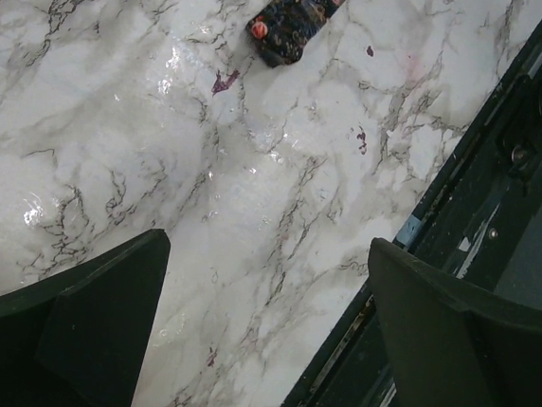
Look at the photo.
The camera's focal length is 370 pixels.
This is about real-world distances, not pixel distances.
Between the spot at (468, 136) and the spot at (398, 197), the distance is 12.4 centimetres.
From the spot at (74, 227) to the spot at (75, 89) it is 8.6 centimetres.
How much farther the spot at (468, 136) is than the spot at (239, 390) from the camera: 11.4 centimetres.
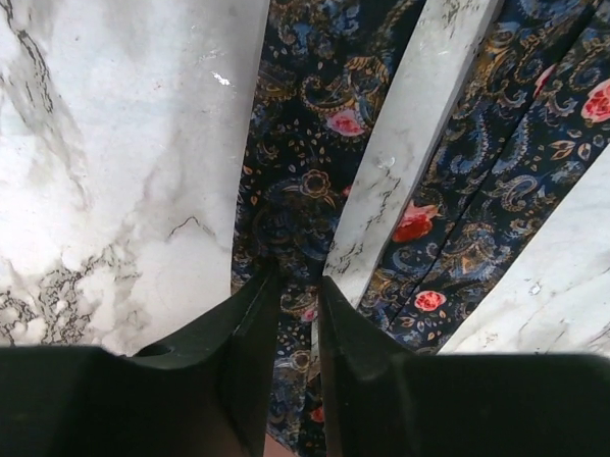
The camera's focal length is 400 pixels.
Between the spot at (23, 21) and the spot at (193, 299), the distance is 10.9 centimetres.
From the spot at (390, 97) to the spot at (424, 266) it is 6.4 centimetres.
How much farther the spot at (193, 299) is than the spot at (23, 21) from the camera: 7.2 centimetres.
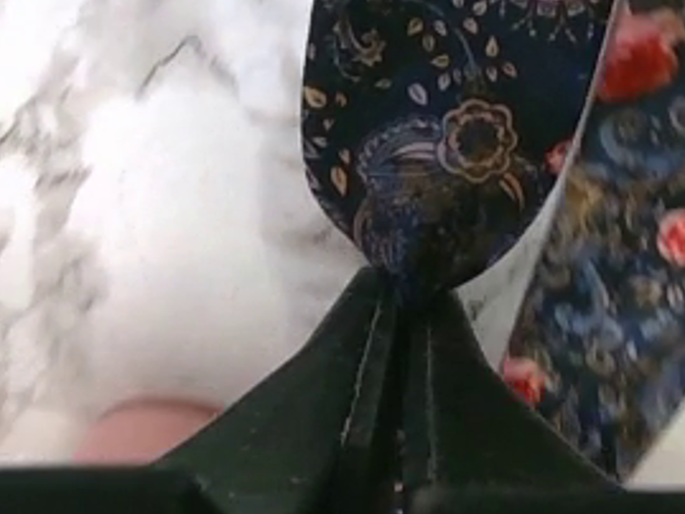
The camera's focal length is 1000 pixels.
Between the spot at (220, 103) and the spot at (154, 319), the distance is 6.4 centimetres.
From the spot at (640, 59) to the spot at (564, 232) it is 3.9 centimetres.
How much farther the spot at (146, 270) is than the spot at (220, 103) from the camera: 3.4 centimetres.
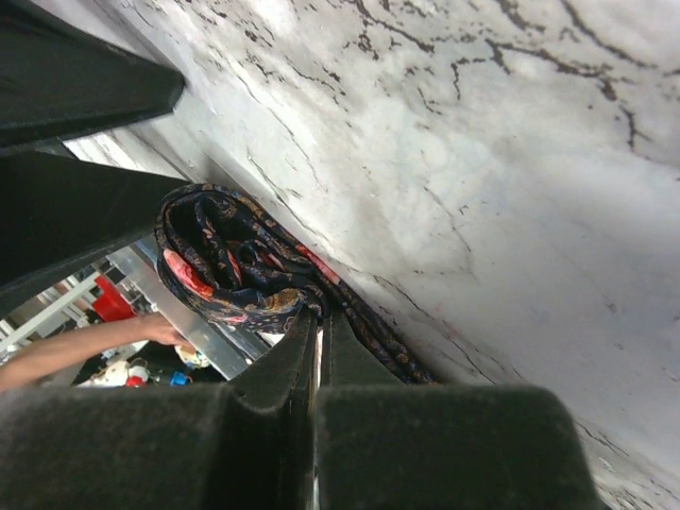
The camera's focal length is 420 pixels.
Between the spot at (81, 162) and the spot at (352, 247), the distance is 11.9 centimetres.
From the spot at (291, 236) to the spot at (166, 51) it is 6.3 centimetres.
